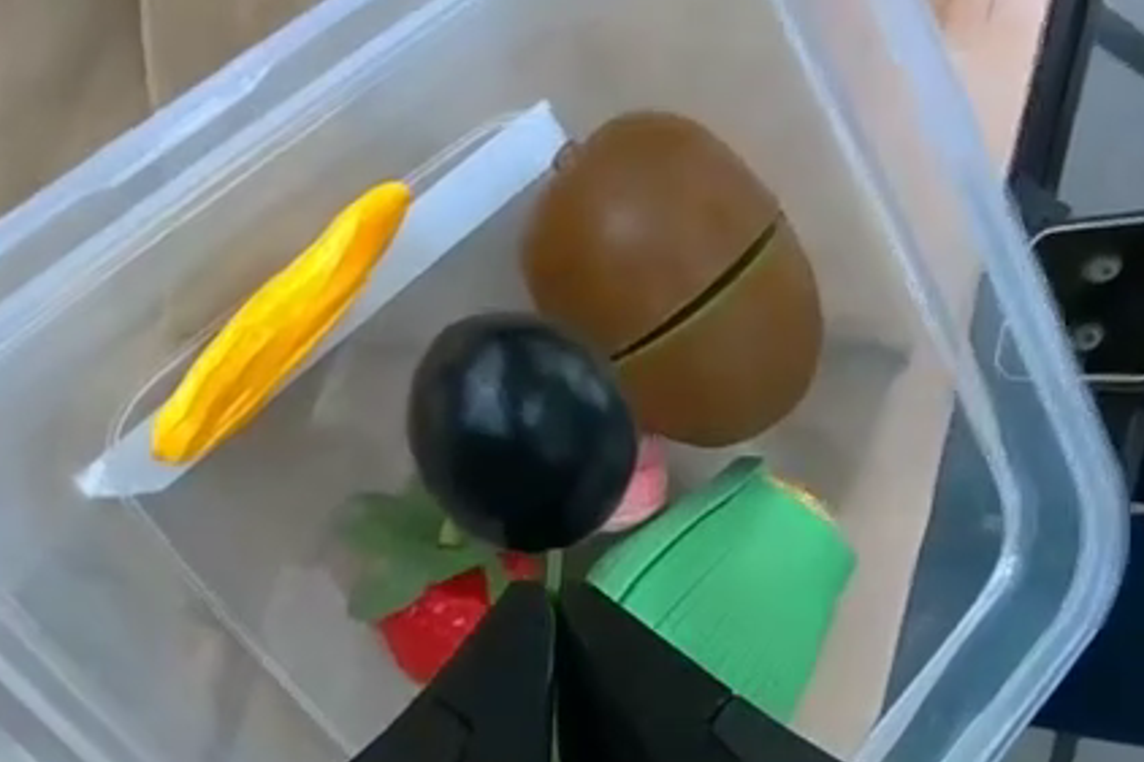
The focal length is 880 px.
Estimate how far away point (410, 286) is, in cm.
17.7
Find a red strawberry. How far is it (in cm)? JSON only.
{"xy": [440, 625], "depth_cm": 16.2}
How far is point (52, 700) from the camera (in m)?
0.10
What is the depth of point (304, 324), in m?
0.16
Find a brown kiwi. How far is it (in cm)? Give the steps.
Pixel: (670, 239)
Endpoints: (570, 153), (794, 411)
Size in pixels = √((794 - 570)² + (411 - 153)²) = 342 px
Actual size ≈ 6.7 cm
Depth = focal length · actual size / size in pixels = 880 · 6.7 / 342 = 17.2 cm
